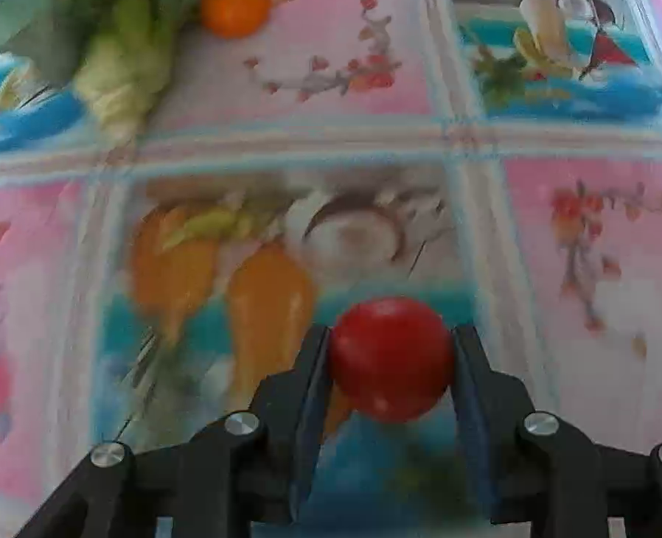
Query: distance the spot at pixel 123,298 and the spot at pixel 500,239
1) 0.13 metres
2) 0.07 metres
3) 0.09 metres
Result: 1
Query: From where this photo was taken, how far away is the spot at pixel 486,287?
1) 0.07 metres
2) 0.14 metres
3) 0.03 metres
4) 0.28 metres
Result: 2
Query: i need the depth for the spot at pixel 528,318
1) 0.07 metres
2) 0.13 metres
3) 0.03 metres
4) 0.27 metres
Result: 2
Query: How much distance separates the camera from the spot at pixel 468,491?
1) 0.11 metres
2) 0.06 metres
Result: 1
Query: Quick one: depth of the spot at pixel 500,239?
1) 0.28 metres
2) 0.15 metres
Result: 2
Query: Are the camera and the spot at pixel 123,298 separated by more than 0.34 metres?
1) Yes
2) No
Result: 2
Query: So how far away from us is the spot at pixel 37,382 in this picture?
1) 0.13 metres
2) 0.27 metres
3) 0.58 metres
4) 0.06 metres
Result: 1
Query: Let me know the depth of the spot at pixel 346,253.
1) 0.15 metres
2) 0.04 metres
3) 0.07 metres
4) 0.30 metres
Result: 1
